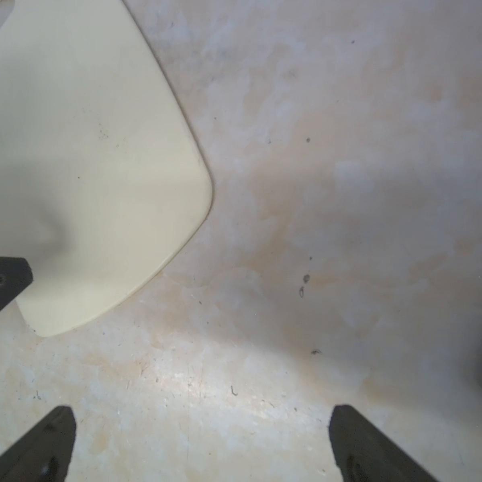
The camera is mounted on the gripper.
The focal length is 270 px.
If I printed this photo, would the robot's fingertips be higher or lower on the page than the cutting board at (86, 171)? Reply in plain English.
The robot's fingertips are lower in the photo.
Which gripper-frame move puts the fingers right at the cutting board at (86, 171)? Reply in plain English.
Along the gripper's own axes, the cutting board at (86, 171) is offset from the fingertips by 8.2 cm to the left, 4.8 cm up and 12.7 cm forward.
